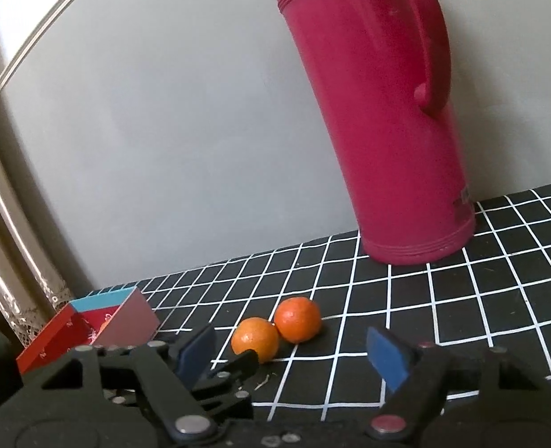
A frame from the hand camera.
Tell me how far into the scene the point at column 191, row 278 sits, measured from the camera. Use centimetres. 47.7 cm
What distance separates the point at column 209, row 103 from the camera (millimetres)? 431 mm
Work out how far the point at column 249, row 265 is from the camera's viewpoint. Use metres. 0.443 m
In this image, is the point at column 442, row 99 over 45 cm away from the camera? No
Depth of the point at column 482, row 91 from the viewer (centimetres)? 31.4 cm
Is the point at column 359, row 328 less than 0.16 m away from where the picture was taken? No
